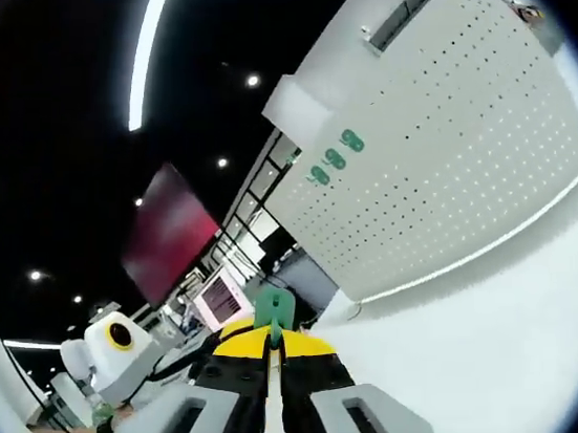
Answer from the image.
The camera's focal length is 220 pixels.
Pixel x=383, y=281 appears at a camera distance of 467 millimetres.
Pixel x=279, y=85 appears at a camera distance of 2630 millimetres.
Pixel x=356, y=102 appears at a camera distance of 323 millimetres.
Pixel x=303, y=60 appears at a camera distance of 2580 millimetres.
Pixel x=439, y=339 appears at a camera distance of 240 millimetres.
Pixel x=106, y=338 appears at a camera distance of 111 millimetres.
